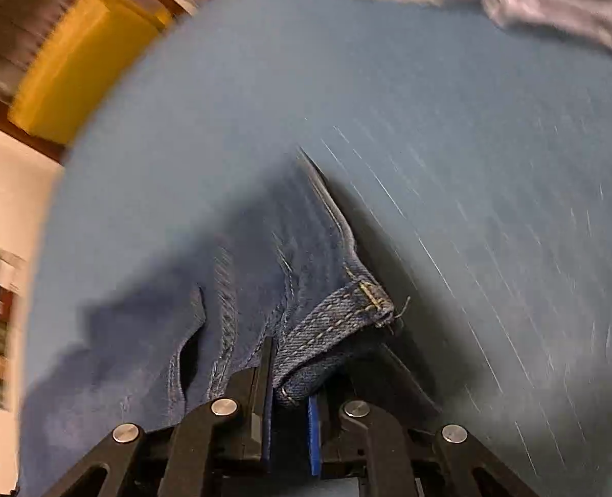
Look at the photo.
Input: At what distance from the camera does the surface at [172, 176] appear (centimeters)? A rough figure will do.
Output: Maybe 39 cm.
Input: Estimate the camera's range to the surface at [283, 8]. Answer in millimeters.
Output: About 469 mm.
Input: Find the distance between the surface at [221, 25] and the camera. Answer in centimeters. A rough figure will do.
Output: The depth is 62 cm.
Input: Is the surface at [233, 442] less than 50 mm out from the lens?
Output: no
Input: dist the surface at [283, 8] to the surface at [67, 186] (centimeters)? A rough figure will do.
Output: Somewhere around 89 cm.
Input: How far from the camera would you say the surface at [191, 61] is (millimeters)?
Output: Close to 589 mm.
